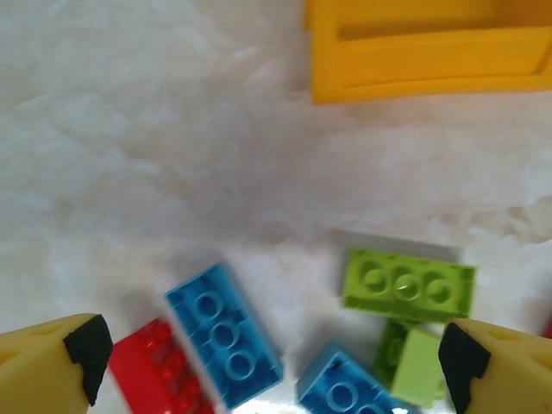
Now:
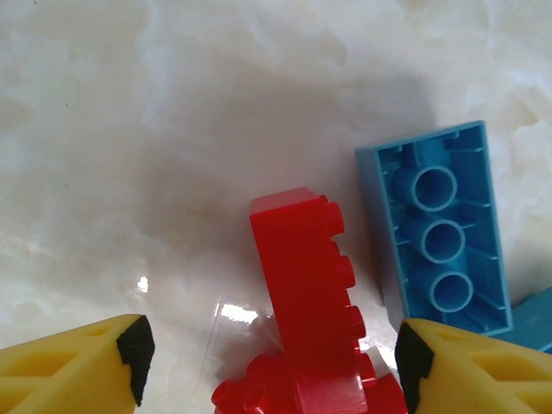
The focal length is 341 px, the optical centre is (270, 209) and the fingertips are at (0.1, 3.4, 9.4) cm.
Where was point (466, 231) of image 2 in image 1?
[239, 326]
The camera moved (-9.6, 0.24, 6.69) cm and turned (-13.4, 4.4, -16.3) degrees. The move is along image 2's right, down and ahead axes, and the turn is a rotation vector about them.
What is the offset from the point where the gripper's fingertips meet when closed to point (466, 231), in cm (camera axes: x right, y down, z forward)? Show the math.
Match in image 1: (239, 326)
Lens distortion: small
Without the rotation = (239, 326) rotated by (13.4, -4.4, 16.3) degrees = (195, 228)
Parallax in x = 195 - 466 = -271 px
Pixels from centre = 195 - 270 = -75 px
Depth = (focal length * move right - pixels from centre * move ahead) / parallax = (341 * (-9.6) - (-75) * 6.69) / (-271) = (-3273.6 - (-501.75)) / (-271) = -2771.85 / (-271) = 10.2 cm
Right of the camera = (x - centre x) * depth / focal length = (466 - 270) * 10.2 / 341 = 5.9 cm
Down from the camera = (y - centre y) * depth / focal length = (231 - 209) * 10.2 / 341 = 0.7 cm
From the fingertips = (right, down, depth) - fingertips = (5.9, 0.7, 10.2) - (0.1, 3.4, 9.4) = (5.8, -2.7, 0.8) cm
Between the fingers? no
